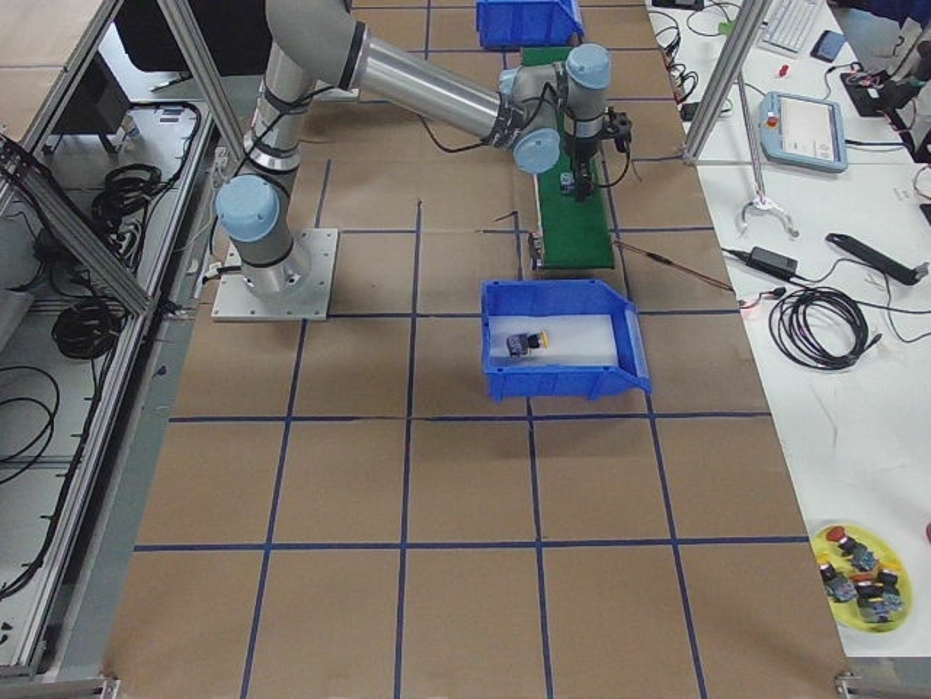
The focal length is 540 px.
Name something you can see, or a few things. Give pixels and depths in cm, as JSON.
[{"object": "coiled black cable", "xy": [819, 328], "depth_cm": 124.3}, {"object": "yellow plate of buttons", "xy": [870, 586], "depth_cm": 95.0}, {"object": "teach pendant", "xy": [794, 130], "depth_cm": 152.6}, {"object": "black power adapter", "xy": [776, 262], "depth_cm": 129.8}, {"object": "reacher grabber tool", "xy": [762, 203], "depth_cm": 142.3}, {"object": "red black conveyor wire", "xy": [661, 258], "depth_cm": 125.1}]
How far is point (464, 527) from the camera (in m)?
0.959
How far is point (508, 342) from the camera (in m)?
1.096
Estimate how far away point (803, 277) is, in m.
1.308
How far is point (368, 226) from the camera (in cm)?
131.3
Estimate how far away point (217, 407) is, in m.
1.075
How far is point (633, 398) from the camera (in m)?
1.079
